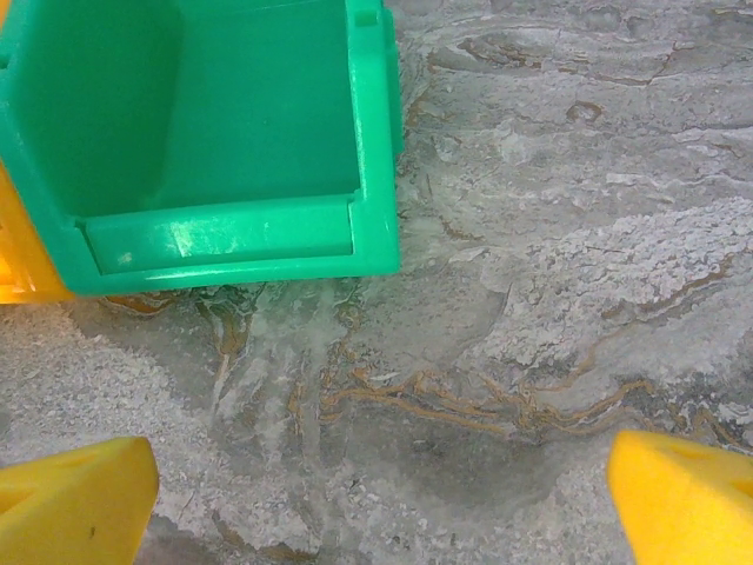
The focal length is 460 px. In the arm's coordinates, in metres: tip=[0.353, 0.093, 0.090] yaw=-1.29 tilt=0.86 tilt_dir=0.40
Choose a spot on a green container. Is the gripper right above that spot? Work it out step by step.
Green container: pixel (377, 141)
Spot straight below the gripper: (412, 467)
Error right in the image ≈ -0.002 m
Error up in the image ≈ 0.089 m
Image right, in the arm's axes = (cos(yaw), sin(yaw)) = (cos(-1.29), sin(-1.29)) = (0.277, -0.961)
Image up, in the arm's axes = (-sin(yaw), cos(yaw)) = (0.961, 0.277)
Move = error right · image right + error up · image up = -0.002 · (0.277, -0.961) + 0.089 · (0.961, 0.277) = (0.085, 0.027) m
Goal = tip + move = (0.353, 0.093) + (0.085, 0.027) = (0.438, 0.120) m
Length of the move = √(0.085² + 0.027²) = 0.089 m
Lined up (within 0.02 m)? 0.089 ≥ 0.02, so no
